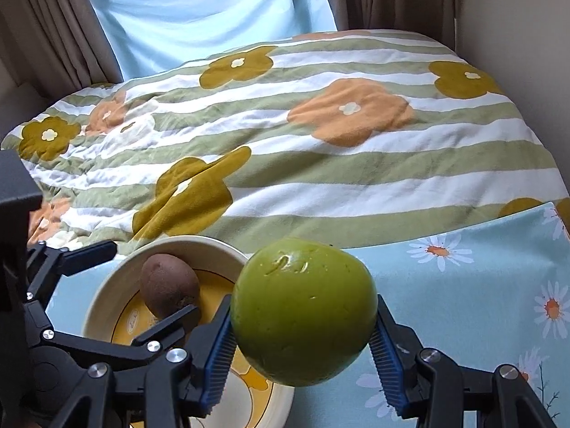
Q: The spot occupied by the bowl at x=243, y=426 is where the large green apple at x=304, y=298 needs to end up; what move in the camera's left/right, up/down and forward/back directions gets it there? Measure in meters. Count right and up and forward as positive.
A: [-0.041, -0.117, +0.076]
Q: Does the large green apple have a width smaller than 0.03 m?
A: No
